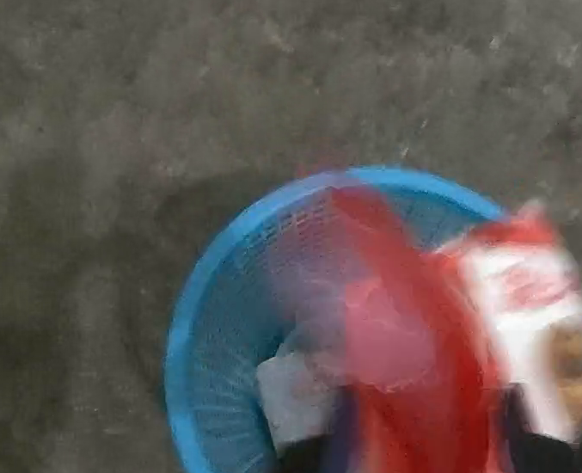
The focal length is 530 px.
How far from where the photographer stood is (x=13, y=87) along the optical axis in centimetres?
60.5

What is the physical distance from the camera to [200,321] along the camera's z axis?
0.299 meters

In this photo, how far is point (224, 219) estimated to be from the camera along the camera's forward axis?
54.7 centimetres

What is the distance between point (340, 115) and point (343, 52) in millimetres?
98

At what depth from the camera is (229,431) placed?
1.092ft

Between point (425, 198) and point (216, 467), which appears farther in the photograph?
point (425, 198)

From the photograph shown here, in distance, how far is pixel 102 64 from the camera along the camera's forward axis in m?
0.618

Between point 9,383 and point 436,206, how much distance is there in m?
0.452

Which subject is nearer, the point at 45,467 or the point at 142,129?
the point at 45,467

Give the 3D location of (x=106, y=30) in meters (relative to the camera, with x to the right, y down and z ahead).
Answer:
(-0.259, -0.268, 0.638)

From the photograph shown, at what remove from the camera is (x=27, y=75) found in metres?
0.612

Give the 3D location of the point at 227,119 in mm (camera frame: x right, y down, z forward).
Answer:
(-76, -132, 590)

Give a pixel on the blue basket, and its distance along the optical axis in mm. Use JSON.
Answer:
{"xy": [209, 326], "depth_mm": 315}

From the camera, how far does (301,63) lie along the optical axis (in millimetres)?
623

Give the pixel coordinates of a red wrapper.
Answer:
(419, 412)

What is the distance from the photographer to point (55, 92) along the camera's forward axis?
1.974 feet

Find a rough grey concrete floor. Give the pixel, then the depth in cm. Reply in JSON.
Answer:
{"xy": [342, 68], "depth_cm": 62.2}

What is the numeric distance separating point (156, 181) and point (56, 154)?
0.451 feet

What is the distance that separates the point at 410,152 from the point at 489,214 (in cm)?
27.6

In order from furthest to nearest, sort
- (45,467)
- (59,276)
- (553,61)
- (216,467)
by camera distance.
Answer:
(553,61)
(59,276)
(45,467)
(216,467)
